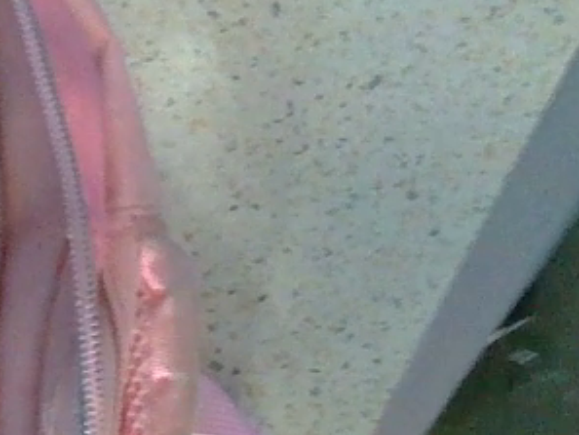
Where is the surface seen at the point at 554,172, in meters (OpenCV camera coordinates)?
(0.045, -0.008, 0.137)

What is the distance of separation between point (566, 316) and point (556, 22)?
24.8 cm

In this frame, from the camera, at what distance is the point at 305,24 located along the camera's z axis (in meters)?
0.276

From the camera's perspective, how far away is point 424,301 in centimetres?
29.3

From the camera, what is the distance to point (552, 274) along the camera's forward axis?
121 mm

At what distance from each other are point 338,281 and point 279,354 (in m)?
0.034

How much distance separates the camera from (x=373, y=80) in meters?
0.289

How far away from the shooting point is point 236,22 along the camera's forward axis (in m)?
0.262

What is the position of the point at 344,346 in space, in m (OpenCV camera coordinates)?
(0.019, 0.046, 0.274)

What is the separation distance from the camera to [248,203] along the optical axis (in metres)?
0.259

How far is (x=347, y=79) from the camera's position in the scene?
0.283 metres

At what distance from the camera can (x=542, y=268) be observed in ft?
0.398

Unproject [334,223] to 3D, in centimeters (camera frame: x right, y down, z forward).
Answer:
(1.5, 0.2, 27.6)

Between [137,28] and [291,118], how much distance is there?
0.061m

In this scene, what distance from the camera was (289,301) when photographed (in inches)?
10.40

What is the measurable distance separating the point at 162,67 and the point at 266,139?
0.043 meters
